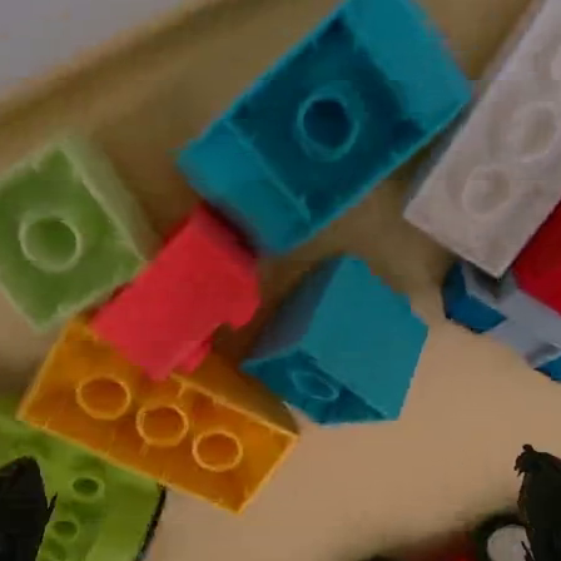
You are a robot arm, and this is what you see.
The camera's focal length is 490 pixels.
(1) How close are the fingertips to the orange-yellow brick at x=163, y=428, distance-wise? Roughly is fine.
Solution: 5 cm
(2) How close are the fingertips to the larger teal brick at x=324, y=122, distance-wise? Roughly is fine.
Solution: 7 cm
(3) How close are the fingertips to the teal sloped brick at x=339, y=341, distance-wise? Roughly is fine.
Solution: 4 cm
